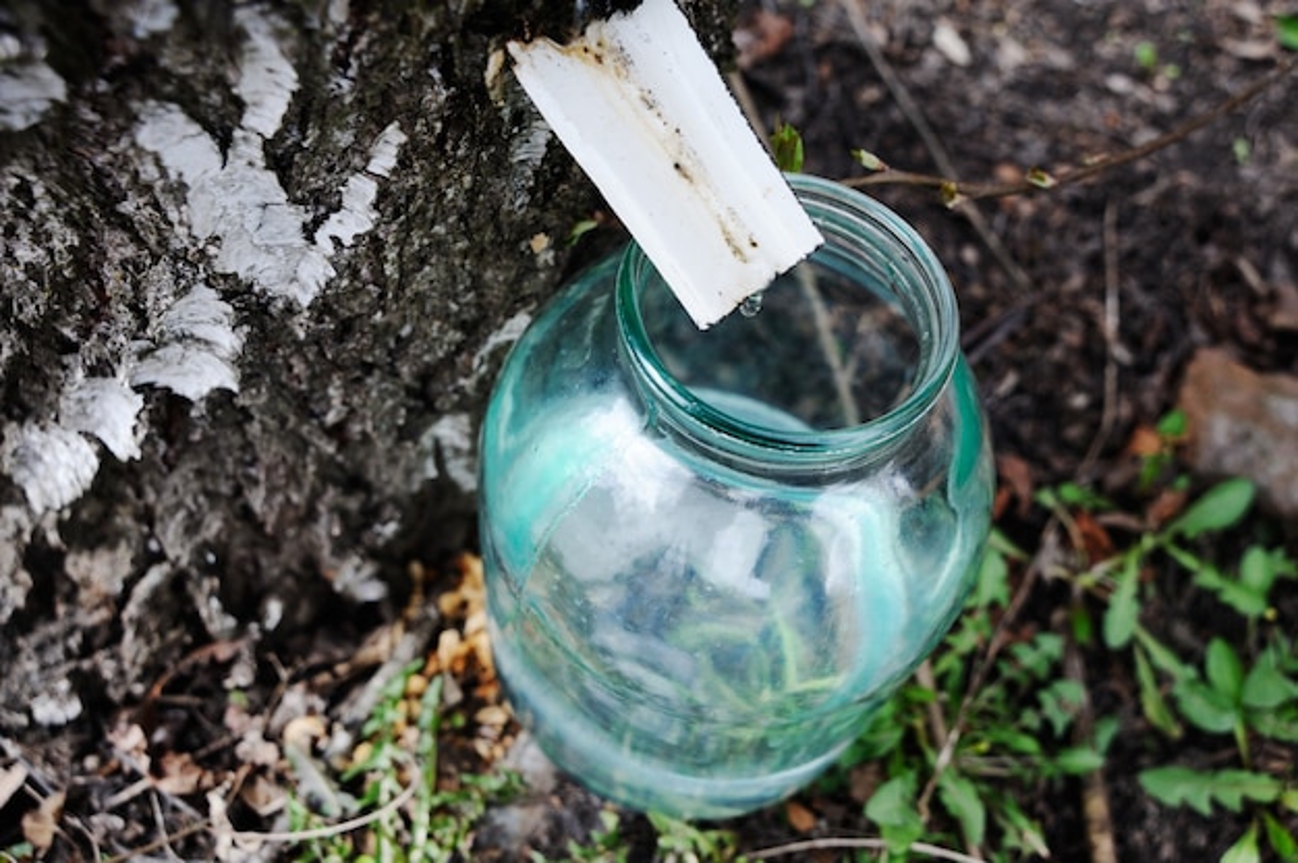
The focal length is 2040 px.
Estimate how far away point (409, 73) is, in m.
0.509
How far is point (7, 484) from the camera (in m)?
0.613
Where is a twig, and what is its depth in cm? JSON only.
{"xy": [1075, 171], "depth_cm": 66.3}
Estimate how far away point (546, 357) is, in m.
0.600
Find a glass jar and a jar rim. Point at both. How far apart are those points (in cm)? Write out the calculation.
Glass jar: pixel (730, 513), depth ≈ 56.6 cm
Jar rim: pixel (828, 440), depth ≈ 52.5 cm
Difference in the image plane ≈ 3.1 cm
Depth difference = 56.6 - 52.5 = 4.1 cm
Total distance = sqrt(difference in the image plane^2 + depth difference^2) = sqrt(3.1^2 + 4.1^2) = 5.1 cm
